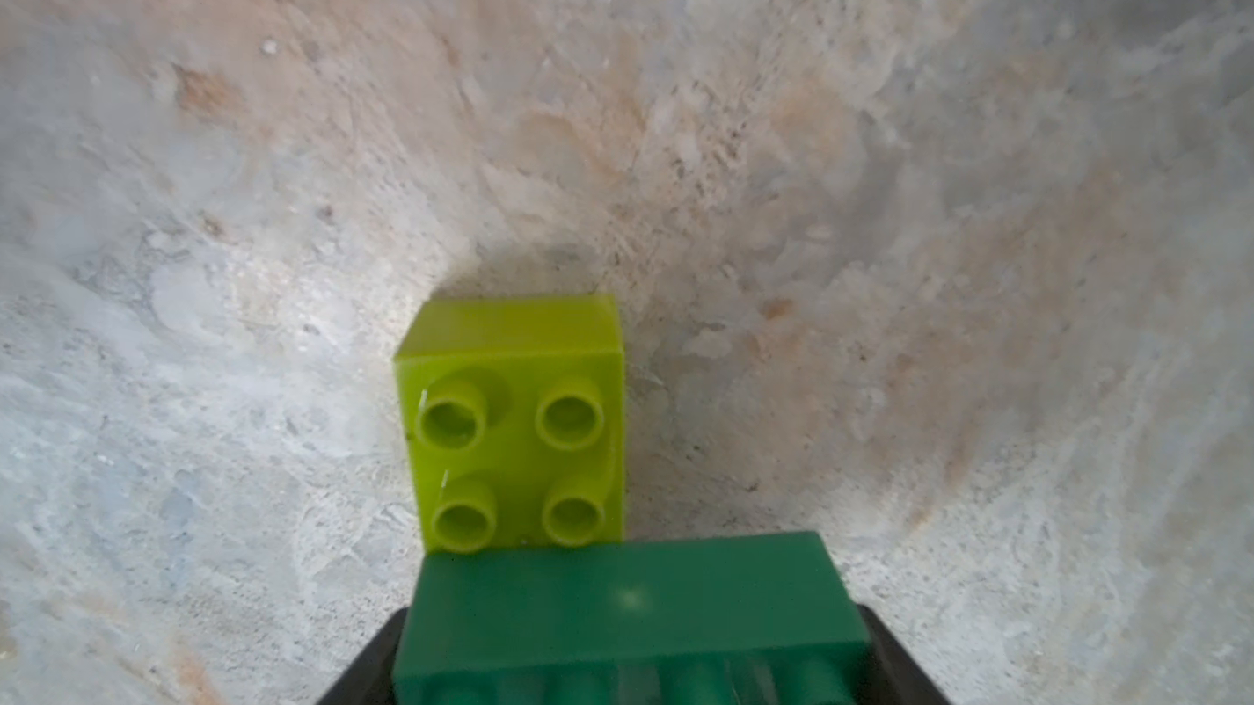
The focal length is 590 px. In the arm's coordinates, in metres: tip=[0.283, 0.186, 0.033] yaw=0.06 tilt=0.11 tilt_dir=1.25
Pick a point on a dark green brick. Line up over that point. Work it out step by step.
Dark green brick: pixel (630, 614)
Going straight down, the gripper lands at: (619, 519)
Gap right in the image ~ 0.000 m
Gap up in the image ~ 0.015 m (as if seen from straight overhead; perspective puts the point's pixel below the landing spot)
Image right, in the arm's axes = (cos(yaw), sin(yaw)) = (cos(0.06), sin(0.06)) = (0.998, 0.060)
Image up, in the arm's axes = (-sin(yaw), cos(yaw)) = (-0.060, 0.998)
Move = gap right * image right + gap up * image up = 0.000 * (0.998, 0.060) + 0.015 * (-0.060, 0.998) = (-0.001, 0.015) m
New position = tip + move = (0.283, 0.186) + (-0.001, 0.015) = (0.282, 0.201) m
Length of the move = sqrt((-0.001)**2 + 0.015**2) = 0.015 m
Lined up to begin with (within 0.02 m)? 0.015 < 0.02, so yes
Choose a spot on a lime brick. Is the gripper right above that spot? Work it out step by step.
Lime brick: pixel (515, 412)
Going straight down, the gripper lands at: (619, 519)
Gap right in the image ~ -0.016 m
Gap up in the image ~ 0.037 m
Image right, in the arm's axes = (cos(yaw), sin(yaw)) = (cos(0.06), sin(0.06)) = (0.998, 0.060)
Image up, in the arm's axes = (-sin(yaw), cos(yaw)) = (-0.060, 0.998)
Move = gap right * image right + gap up * image up = -0.016 * (0.998, 0.060) + 0.037 * (-0.060, 0.998) = (-0.018, 0.036) m
New position = tip + move = (0.283, 0.186) + (-0.018, 0.036) = (0.265, 0.222) m
Length of the move = sqrt((-0.018)**2 + 0.036**2) = 0.040 m
Lined up (within 0.02 m)? 0.040 >= 0.02, so no
